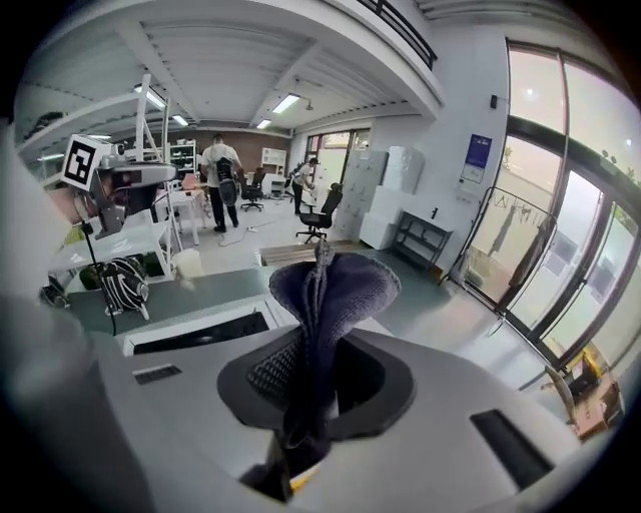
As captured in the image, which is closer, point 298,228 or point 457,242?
point 457,242

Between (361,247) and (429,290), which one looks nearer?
(429,290)

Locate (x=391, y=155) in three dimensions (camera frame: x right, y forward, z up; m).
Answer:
(1.061, 1.964, 1.447)

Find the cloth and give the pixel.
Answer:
[328,296]

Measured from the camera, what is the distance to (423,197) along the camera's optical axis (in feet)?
6.486

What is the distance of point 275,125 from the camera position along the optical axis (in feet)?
15.325

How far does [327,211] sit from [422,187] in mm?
1576

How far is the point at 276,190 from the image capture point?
5.659 m

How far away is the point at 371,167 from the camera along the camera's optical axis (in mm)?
2261

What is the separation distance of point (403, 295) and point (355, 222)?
1640mm

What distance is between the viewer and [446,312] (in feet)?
4.449

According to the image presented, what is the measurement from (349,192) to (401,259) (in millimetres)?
1546

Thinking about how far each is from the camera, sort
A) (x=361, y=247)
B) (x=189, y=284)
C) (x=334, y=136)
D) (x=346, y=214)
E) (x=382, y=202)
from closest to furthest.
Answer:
(x=189, y=284) < (x=382, y=202) < (x=361, y=247) < (x=346, y=214) < (x=334, y=136)

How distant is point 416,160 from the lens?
5.778 ft

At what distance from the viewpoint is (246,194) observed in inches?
153.28

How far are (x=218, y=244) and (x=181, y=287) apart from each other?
1337 mm

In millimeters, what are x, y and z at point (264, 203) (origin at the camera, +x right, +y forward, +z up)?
(-1723, 4384, 1445)

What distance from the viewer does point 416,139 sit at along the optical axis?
183.1 centimetres
